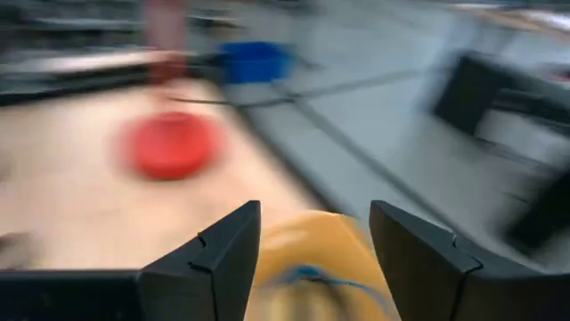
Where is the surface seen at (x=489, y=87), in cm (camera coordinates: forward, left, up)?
(196.8, -140.0, 51.6)

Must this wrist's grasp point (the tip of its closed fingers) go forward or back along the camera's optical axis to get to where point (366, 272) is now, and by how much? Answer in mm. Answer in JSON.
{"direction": "forward", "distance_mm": 164}

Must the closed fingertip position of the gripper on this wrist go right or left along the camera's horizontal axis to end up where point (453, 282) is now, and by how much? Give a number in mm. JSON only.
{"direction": "right", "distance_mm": 25}

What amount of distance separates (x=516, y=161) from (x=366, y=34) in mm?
2551

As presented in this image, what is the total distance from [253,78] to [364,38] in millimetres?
2010

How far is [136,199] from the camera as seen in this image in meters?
0.372

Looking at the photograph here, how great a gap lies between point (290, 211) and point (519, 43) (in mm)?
2926

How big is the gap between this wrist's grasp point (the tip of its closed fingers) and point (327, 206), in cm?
29.0

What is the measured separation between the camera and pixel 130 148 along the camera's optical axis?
1.338 feet

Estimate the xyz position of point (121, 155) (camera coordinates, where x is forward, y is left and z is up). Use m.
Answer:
(0.427, 0.246, 0.011)

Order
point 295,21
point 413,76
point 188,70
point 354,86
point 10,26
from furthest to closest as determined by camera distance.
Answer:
point 295,21 > point 413,76 > point 354,86 > point 188,70 > point 10,26

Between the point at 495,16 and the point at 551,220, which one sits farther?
the point at 495,16

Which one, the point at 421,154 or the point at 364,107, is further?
the point at 364,107

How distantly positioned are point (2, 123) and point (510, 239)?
192.2cm

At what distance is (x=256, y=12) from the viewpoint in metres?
3.768

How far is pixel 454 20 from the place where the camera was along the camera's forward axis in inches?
193.16

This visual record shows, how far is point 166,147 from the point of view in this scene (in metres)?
0.413

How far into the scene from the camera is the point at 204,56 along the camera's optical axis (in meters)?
0.645

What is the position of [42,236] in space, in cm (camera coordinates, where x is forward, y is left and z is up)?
(31.8, 27.2, -8.2)

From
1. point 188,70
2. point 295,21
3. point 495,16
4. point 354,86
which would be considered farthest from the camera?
point 295,21

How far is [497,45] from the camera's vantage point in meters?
2.234

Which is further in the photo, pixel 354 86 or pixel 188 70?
pixel 354 86

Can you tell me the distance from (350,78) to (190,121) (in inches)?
99.87

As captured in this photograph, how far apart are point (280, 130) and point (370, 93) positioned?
105.9 centimetres

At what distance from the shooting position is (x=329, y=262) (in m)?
0.308

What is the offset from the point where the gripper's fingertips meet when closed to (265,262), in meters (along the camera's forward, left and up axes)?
(0.178, 0.031, -0.081)

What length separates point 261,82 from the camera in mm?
2490
